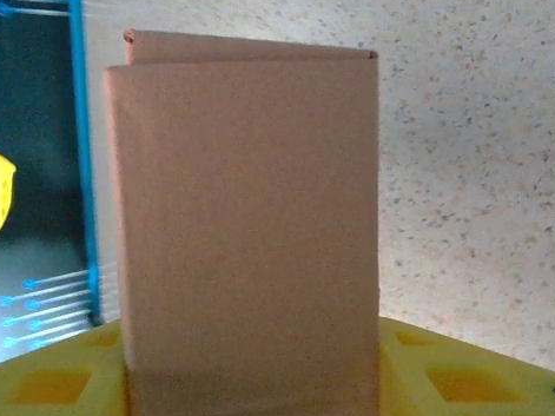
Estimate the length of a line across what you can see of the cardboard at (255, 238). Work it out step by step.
True size ~ 4.0 cm
Opposite edges: (118, 238), (376, 238)
Size in the image = 376 - 118 = 258 px
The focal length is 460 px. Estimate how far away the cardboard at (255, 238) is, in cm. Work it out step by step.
Distance from the camera = focal length * true size / size in the image = 460 * 4.0 / 258 = 7.1 cm
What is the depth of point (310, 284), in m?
0.073
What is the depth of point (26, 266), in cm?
74.5
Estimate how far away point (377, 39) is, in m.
0.252
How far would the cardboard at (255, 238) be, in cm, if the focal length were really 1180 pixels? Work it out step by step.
Distance from the camera = focal length * true size / size in the image = 1180 * 4.0 / 258 = 18.3 cm
